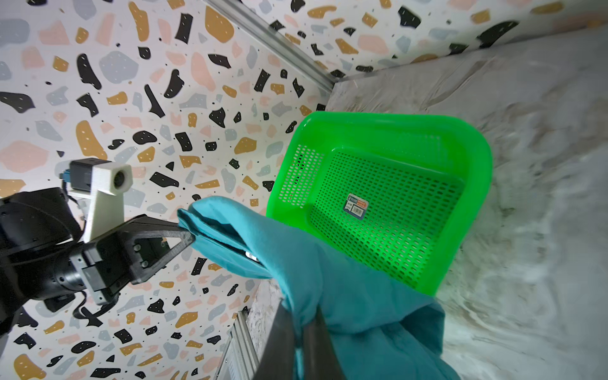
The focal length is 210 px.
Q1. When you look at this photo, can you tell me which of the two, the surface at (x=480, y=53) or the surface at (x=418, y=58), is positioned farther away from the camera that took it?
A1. surface at (x=418, y=58)

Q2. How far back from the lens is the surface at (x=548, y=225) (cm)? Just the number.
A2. 21.3

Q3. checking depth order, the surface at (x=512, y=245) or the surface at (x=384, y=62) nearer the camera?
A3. surface at (x=512, y=245)

